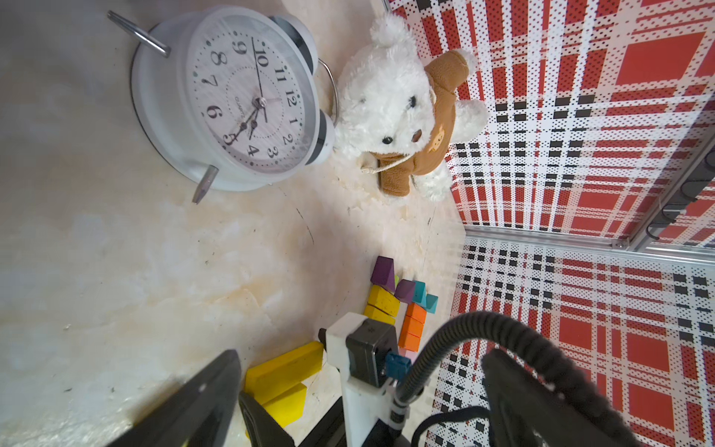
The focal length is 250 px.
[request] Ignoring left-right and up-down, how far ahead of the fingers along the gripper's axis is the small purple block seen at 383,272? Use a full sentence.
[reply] The along-axis distance from the fingertips to the small purple block seen at 383,272 works out to 256 mm.
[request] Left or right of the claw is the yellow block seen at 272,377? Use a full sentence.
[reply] Compared with the jaws, the yellow block seen at 272,377 is off to the left.
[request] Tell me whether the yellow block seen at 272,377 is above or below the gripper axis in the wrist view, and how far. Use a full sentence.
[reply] To bring the jaws onto the yellow block seen at 272,377 vertically in the wrist view, the gripper should travel 145 mm down.
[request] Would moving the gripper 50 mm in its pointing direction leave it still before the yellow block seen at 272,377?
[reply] Yes.
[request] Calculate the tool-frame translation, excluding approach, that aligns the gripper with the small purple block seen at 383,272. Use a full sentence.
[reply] The in-plane displacement from the gripper axis to the small purple block seen at 383,272 amounts to 36 mm to the right and 157 mm down.
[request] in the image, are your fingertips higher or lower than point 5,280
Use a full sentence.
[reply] The fingertips are lower in the image.
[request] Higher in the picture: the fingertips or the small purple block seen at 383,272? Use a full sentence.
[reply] The small purple block seen at 383,272 is higher in the picture.
